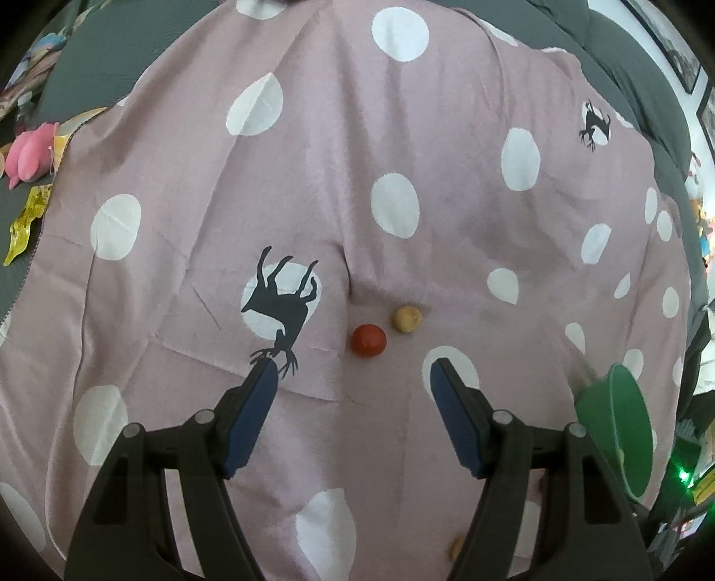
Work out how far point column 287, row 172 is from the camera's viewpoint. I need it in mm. It's roughly 227 mm from the lens.
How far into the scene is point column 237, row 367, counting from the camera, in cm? Point column 237, row 367 sits about 18.6 cm away.
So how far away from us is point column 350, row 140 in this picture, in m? Roughly 0.225 m from the viewpoint.
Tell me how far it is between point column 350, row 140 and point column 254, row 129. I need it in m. Somewhere around 0.089 m.
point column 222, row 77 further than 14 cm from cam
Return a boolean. true
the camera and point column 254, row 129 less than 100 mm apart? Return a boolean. false
